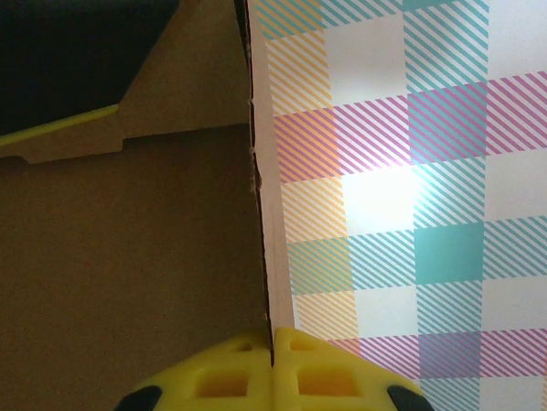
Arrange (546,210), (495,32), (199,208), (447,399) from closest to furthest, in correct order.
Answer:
(199,208) → (495,32) → (546,210) → (447,399)

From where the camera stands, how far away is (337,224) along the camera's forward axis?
1.625ft

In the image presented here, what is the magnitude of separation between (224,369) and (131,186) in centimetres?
8.4

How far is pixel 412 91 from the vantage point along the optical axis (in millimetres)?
427

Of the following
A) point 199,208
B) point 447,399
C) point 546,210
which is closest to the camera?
point 199,208

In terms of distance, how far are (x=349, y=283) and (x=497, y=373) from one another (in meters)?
0.277

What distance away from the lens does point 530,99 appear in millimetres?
415

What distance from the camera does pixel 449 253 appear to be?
49.1 cm

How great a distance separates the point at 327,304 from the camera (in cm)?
54.1

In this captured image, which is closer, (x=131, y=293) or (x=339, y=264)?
(x=131, y=293)

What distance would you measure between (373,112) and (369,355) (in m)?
0.375

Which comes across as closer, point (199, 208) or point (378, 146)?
point (199, 208)

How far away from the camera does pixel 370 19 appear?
406 millimetres

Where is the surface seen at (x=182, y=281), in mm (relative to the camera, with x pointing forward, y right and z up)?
(128, -33, -27)

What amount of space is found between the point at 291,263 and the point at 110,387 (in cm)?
40.0

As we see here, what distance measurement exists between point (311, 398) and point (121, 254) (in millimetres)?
95

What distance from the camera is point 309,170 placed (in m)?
0.473

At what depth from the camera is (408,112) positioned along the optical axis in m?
0.435

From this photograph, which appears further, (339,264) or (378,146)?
(339,264)

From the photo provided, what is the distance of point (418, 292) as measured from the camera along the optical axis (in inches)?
20.39

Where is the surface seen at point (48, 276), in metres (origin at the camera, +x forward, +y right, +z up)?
(0.132, -0.084, -0.027)

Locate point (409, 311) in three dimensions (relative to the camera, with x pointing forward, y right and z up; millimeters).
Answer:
(531, 201, -157)

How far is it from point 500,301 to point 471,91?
296 millimetres
